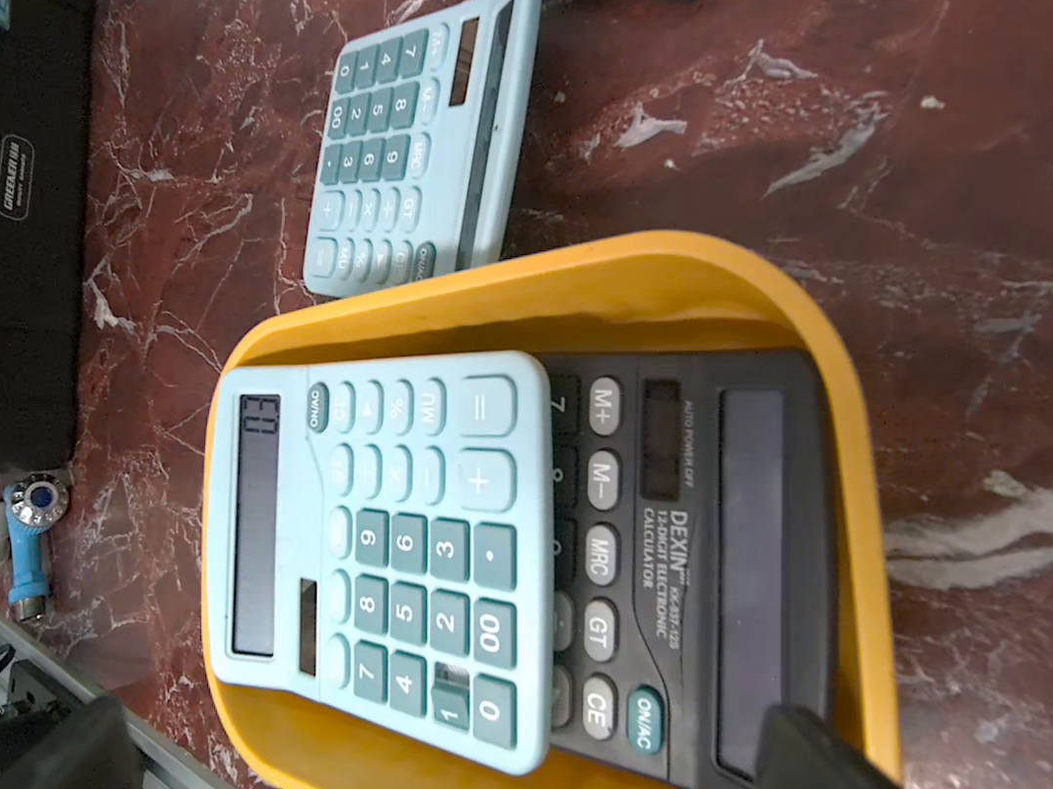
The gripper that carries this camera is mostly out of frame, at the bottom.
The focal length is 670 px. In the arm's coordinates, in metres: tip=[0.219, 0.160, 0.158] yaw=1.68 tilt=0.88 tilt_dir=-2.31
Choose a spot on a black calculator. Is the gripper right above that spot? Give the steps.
Black calculator: pixel (684, 548)
Going straight down, the gripper lands at: (704, 613)
Gap right in the picture ≈ -0.004 m
Gap up in the picture ≈ 0.017 m
Picture right, in the arm's axes = (cos(yaw), sin(yaw)) = (cos(1.68), sin(1.68)) = (-0.109, 0.994)
Picture up, in the arm's axes = (-sin(yaw), cos(yaw)) = (-0.994, -0.109)
Move = gap right · picture right + gap up · picture up = -0.004 · (-0.109, 0.994) + 0.017 · (-0.994, -0.109) = (-0.016, -0.006) m
Goal = tip + move = (0.219, 0.160) + (-0.016, -0.006) = (0.203, 0.154) m
Distance to move = √((-0.016)² + (-0.006)²) = 0.017 m
Lined up (within 0.02 m)? 0.017 < 0.02, so yes
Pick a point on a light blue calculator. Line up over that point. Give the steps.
Light blue calculator: pixel (388, 548)
Going straight down, the gripper lands at: (704, 613)
Gap right in the picture ≈ -0.100 m
Gap up in the picture ≈ 0.012 m
Picture right, in the arm's axes = (cos(yaw), sin(yaw)) = (cos(1.68), sin(1.68)) = (-0.109, 0.994)
Picture up, in the arm's axes = (-sin(yaw), cos(yaw)) = (-0.994, -0.109)
Move = gap right · picture right + gap up · picture up = -0.100 · (-0.109, 0.994) + 0.012 · (-0.994, -0.109) = (-0.001, -0.101) m
Goal = tip + move = (0.219, 0.160) + (-0.001, -0.101) = (0.218, 0.059) m
Distance to move = √((-0.001)² + (-0.101)²) = 0.101 m
Lined up already (within 0.02 m)? 0.101 ≥ 0.02, so no
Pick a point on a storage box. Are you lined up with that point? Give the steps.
Storage box: pixel (533, 275)
Going straight down, the gripper lands at: (704, 613)
Gap right in the picture ≈ -0.032 m
Gap up in the picture ≈ 0.089 m
Picture right, in the arm's axes = (cos(yaw), sin(yaw)) = (cos(1.68), sin(1.68)) = (-0.109, 0.994)
Picture up, in the arm's axes = (-sin(yaw), cos(yaw)) = (-0.994, -0.109)
Move = gap right · picture right + gap up · picture up = -0.032 · (-0.109, 0.994) + 0.089 · (-0.994, -0.109) = (-0.085, -0.042) m
Goal = tip + move = (0.219, 0.160) + (-0.085, -0.042) = (0.134, 0.118) m
Distance to move = √((-0.085)² + (-0.042)²) = 0.095 m
Lined up (within 0.02 m)? 0.095 ≥ 0.02, so no
